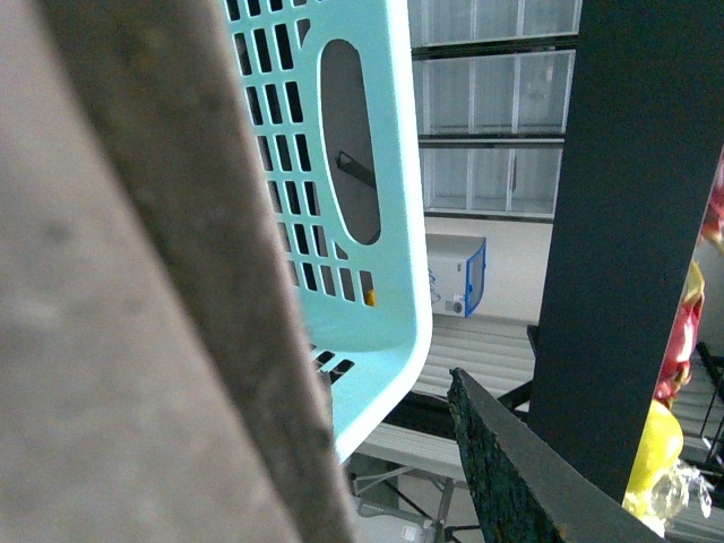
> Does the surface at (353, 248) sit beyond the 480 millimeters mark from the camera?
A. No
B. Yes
A
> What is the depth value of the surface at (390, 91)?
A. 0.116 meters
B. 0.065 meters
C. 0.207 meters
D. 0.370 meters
C
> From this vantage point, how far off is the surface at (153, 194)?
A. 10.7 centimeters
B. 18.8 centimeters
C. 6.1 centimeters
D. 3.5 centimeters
C
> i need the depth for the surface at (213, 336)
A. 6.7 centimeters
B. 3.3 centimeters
A
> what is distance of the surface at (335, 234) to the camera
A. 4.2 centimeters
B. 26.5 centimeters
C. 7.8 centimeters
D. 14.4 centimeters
B
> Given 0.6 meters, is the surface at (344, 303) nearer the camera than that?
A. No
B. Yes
B
